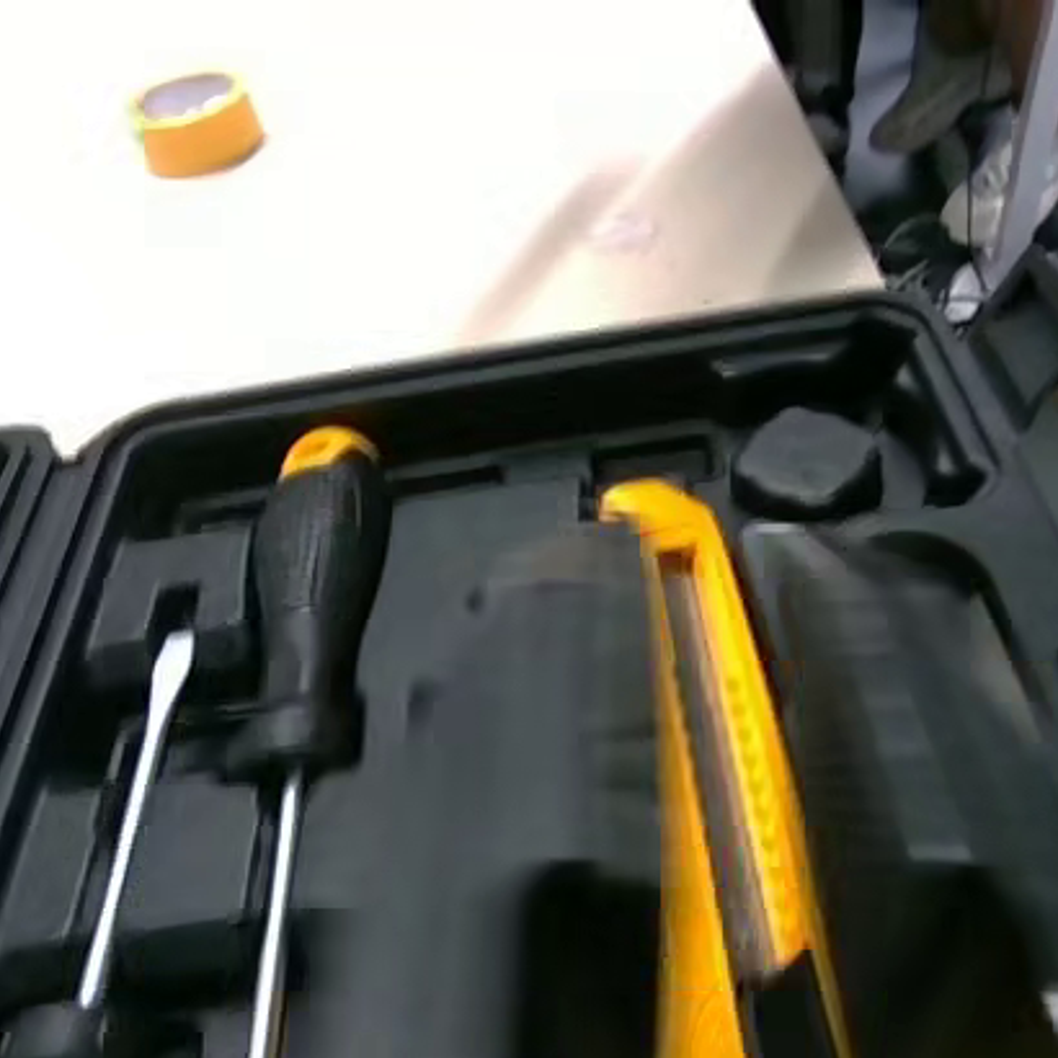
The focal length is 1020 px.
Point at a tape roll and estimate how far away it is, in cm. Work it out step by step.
Location: (194, 122)
Edge pixels: (139, 138), (254, 109)
Apparent size = sqrt((254 - 139)^2 + (138 - 109)^2) = 119 px
True size: about 4.7 cm
Depth = focal length * true size / apparent size = 1020 * 4.7 / 119 = 40.3 cm
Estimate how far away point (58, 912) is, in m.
0.158
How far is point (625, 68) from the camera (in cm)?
45.2
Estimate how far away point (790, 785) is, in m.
0.085
